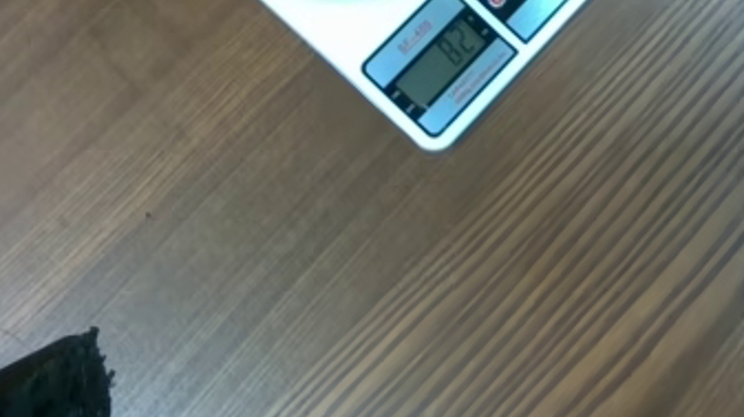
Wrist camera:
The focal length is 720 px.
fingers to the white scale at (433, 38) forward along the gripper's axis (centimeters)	29.2
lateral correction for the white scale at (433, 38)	left
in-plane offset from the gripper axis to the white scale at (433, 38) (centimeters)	1.3 left, then 5.4 down
